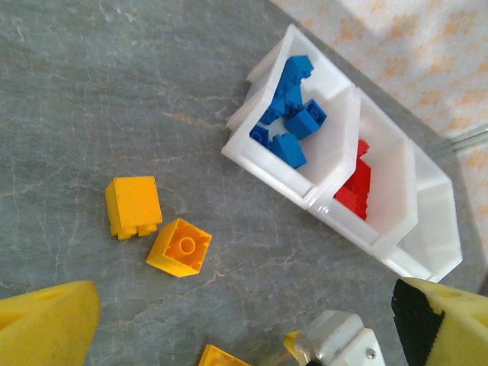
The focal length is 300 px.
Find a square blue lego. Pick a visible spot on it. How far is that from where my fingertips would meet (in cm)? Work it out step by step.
Where the fingertips would meet: pixel (244, 294), depth ≈ 9.4 cm
Square blue lego: pixel (285, 145), depth ≈ 34.4 cm
Forward = object depth - fingertip depth = 34.4 - 9.4 = 25.0 cm
Right of the fingertips ≈ 5.1 cm
Down from the fingertips ≈ -7.9 cm
Distance = sqrt(forward^2 + right^2 + down^2) = sqrt(25.0^2 + 5.1^2 + (-7.9)^2) = 26.7 cm
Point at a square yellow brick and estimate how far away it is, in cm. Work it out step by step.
Position in the image: (131, 196)
Edges: (107, 210), (158, 202)
Size in the image = sqrt((158 - 107)^2 + (210 - 202)^2) = 52 px
Real size ≈ 4.1 cm
Distance from the camera = focal length * real size / size in the image = 300 * 4.1 / 52 = 23.7 cm
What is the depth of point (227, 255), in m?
0.292
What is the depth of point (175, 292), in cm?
25.2
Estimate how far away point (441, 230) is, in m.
0.441
